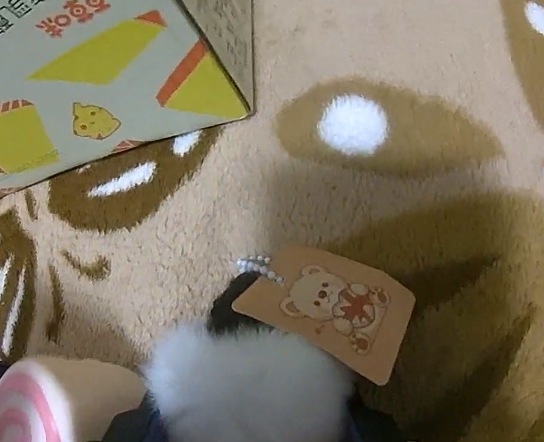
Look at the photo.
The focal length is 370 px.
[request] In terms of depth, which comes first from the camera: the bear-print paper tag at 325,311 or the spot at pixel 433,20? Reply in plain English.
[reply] Comparing the bear-print paper tag at 325,311 and the spot at pixel 433,20, the smaller distance from the camera belongs to the bear-print paper tag at 325,311.
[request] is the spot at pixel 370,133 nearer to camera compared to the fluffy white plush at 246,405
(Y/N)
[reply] N
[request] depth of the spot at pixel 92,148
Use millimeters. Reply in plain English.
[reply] The camera is separated from the spot at pixel 92,148 by 166 mm.
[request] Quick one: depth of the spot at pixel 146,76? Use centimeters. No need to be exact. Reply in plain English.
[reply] From where the picture was taken, the spot at pixel 146,76 is about 13 cm away.
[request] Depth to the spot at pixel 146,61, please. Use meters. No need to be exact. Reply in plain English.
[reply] From the lens, the spot at pixel 146,61 is about 0.12 m away.
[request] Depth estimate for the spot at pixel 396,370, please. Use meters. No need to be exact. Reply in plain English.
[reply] Seen from the camera, the spot at pixel 396,370 lies at a depth of 0.11 m.
